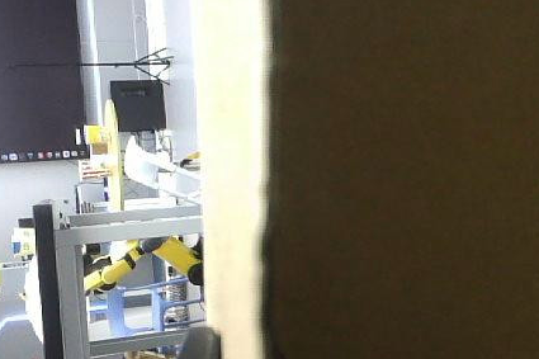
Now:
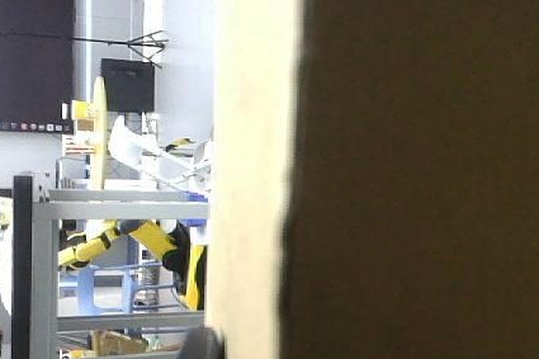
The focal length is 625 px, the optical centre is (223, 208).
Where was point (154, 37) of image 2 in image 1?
[159, 55]
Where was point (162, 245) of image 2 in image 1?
[187, 260]
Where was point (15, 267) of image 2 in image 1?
[43, 295]
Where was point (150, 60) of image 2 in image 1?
[157, 78]
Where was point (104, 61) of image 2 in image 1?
[113, 83]
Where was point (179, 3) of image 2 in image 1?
[181, 18]
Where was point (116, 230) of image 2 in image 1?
[139, 249]
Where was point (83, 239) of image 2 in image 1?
[108, 261]
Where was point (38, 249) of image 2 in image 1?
[64, 275]
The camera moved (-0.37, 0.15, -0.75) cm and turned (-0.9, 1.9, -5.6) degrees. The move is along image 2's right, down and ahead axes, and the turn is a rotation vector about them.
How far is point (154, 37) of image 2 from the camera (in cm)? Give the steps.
Same point in image 1: (159, 55)
Lens distortion: small
With the camera's turn undone = (159, 55) rotated by (0.9, -1.9, 5.6) degrees = (154, 37)
Shift in x = 154 - 154 = 0 px, too small to triangulate
Estimated depth: about 581.1 cm
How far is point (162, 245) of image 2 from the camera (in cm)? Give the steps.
Same point in image 1: (187, 260)
Lens distortion: small
With the camera's turn undone = (187, 260) rotated by (0.9, -1.9, 5.6) degrees = (162, 245)
Shift in x = 162 - 162 = 0 px, too small to triangulate
Estimated depth: about 368.2 cm
